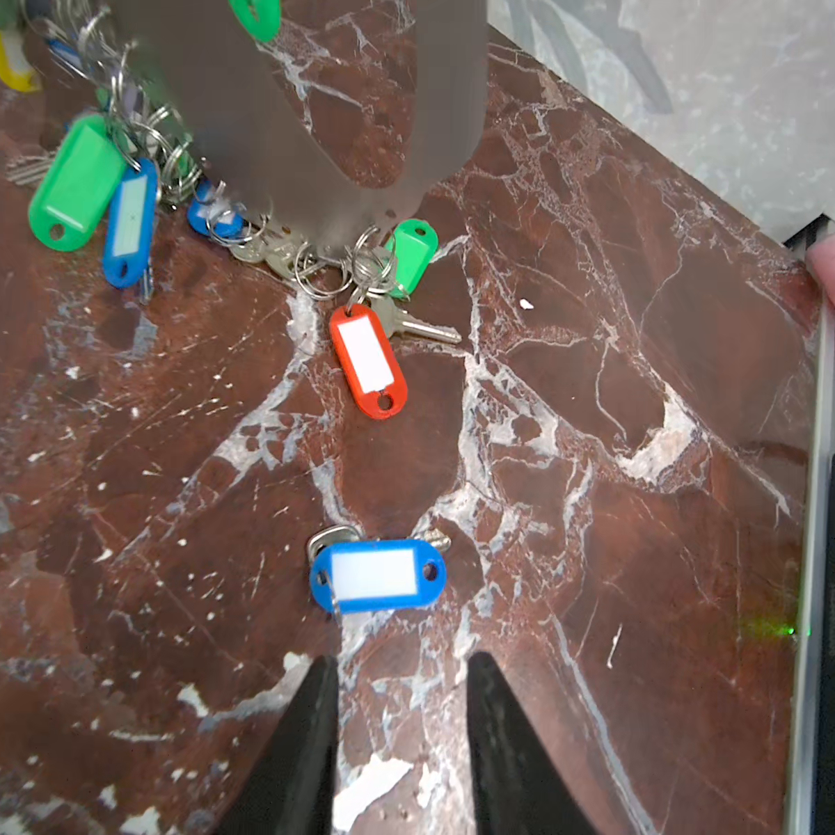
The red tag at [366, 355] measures 0.8 in across.
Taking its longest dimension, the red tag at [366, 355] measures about 1.7 in.
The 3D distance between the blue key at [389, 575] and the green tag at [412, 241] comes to 5.5 in.
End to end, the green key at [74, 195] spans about 1.8 in.
